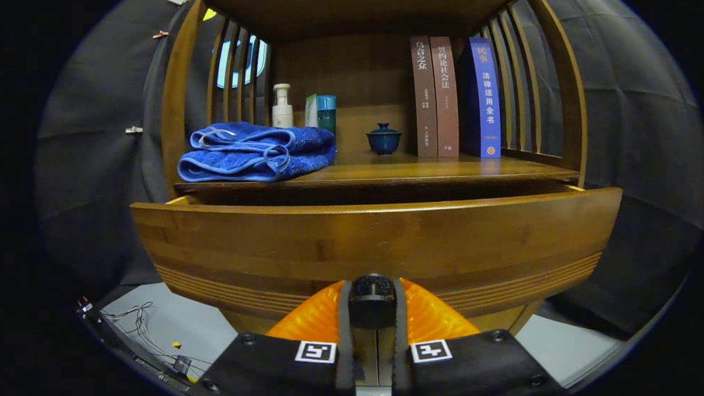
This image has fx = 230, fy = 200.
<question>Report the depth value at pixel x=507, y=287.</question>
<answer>From the lens, pixel x=507, y=287 is about 15.1 cm away.</answer>
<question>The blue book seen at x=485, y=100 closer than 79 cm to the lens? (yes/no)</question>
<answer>yes</answer>
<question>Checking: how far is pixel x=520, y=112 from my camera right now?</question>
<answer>The depth of pixel x=520, y=112 is 29.9 cm.</answer>
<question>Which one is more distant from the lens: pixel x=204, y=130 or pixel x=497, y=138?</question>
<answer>When pixel x=204, y=130 and pixel x=497, y=138 are compared by camera distance, the farther is pixel x=497, y=138.</answer>
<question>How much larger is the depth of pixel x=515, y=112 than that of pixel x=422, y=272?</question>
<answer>In this image, pixel x=515, y=112 is behind pixel x=422, y=272 by roughly 18.4 cm.</answer>
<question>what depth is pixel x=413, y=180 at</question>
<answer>The image puts pixel x=413, y=180 at a depth of 21.7 cm.</answer>
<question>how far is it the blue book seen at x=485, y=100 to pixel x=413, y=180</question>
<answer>A straight line from the blue book seen at x=485, y=100 to pixel x=413, y=180 would be 26.4 cm long.</answer>
